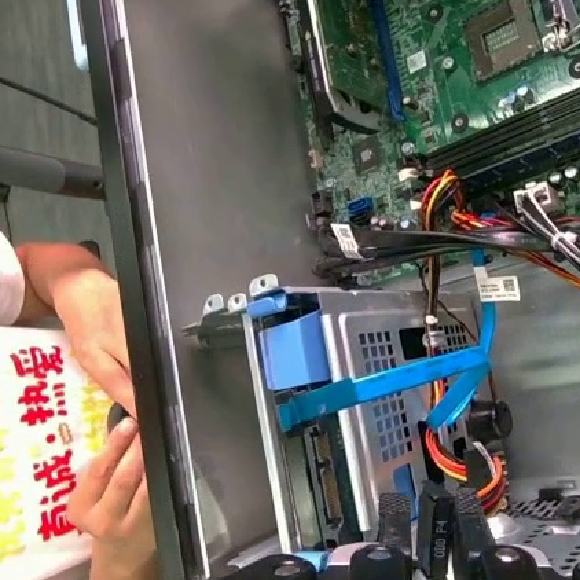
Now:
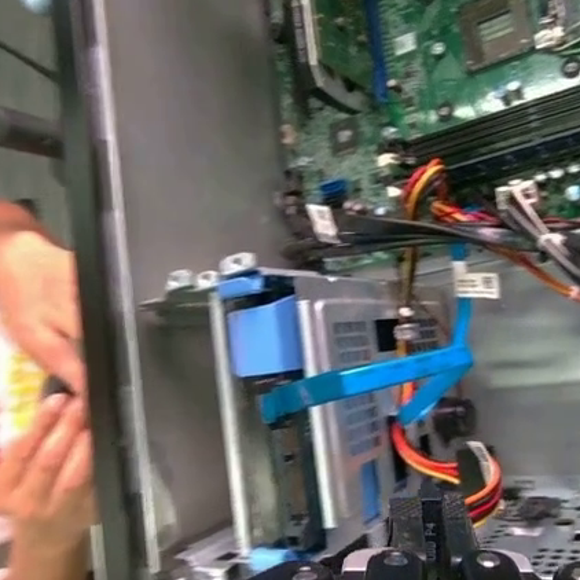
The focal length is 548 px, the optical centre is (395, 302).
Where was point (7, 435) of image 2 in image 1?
[83, 458]
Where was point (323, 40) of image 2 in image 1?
[335, 68]
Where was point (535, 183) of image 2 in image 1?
[548, 184]
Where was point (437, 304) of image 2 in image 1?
[465, 310]
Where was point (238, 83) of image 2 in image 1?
[263, 115]
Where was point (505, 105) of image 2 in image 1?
[516, 110]
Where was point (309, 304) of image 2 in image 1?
[333, 318]
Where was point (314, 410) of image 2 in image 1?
[342, 418]
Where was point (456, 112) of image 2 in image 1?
[470, 122]
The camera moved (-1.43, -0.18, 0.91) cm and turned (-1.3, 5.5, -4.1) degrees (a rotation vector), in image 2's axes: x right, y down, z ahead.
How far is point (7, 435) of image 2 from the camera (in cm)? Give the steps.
Same point in image 1: (83, 458)
Lens distortion: too large to triangulate
Depth by eye: about 63.4 cm
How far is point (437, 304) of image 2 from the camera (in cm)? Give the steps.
Same point in image 1: (465, 310)
Lens distortion: small
Without the rotation = (465, 310) rotated by (1.3, -5.5, 4.1) degrees = (412, 301)
Parallax in x = 412 - 437 = -25 px
Pixels from centre = 412 - 395 = 17 px
Depth = (focal length * move right - pixels from centre * move ahead) / parallax = (548 * (-1.43) - 17 * 0.91) / (-25) = (-783.64 - 15.47) / (-25) = -799.11 / (-25) = 32.0 cm
